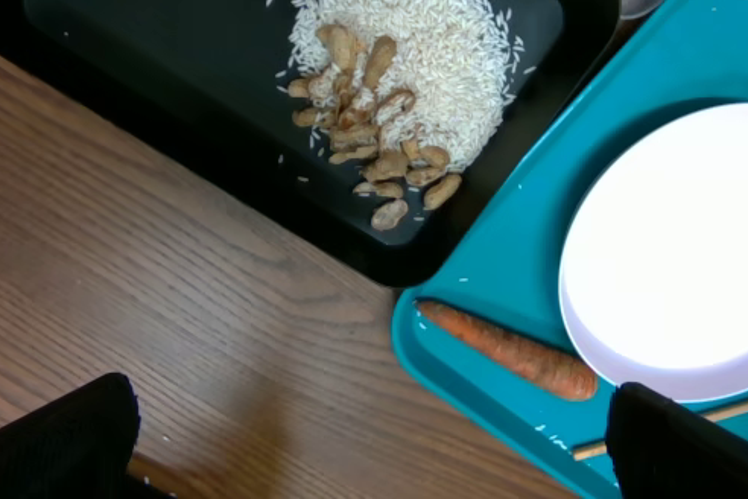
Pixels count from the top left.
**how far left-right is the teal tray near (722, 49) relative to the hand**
19.4 centimeters to the right

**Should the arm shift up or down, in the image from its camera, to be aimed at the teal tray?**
Up

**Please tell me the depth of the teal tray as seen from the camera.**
27.2 centimeters

